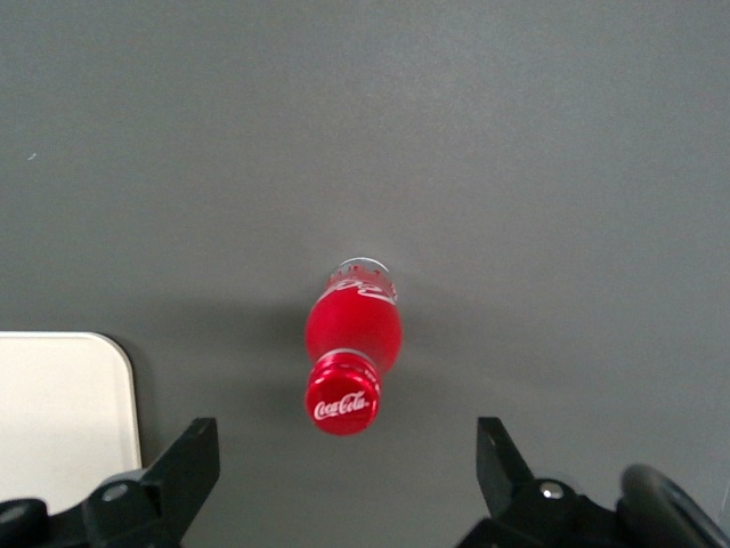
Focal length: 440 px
The coke bottle located at x=351, y=345 is the target. How far do I shift sideways and vertically to align, in centimetres? Number only. Use signs: + is right and up. (0.2, 2.1)
how much further forward from the fingertips to the coke bottle located at x=351, y=345
Report lengths in centimetres. Number only. 2.7
